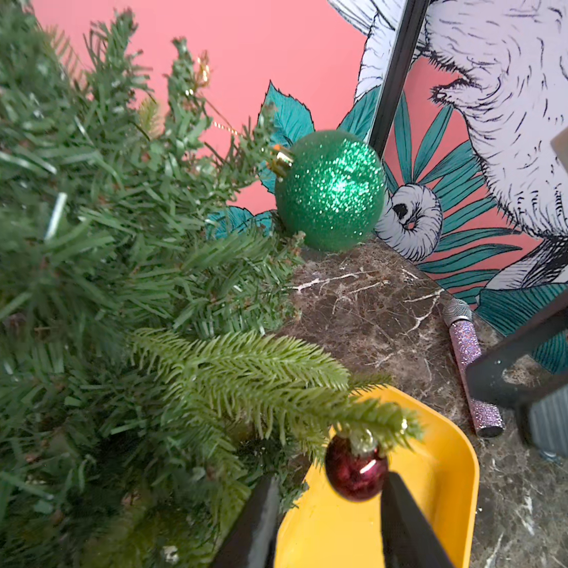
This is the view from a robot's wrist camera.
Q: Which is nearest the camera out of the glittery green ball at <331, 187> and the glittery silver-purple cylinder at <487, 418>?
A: glittery green ball
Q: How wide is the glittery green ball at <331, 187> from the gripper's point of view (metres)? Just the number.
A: 0.050
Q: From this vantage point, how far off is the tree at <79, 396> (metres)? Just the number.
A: 0.156
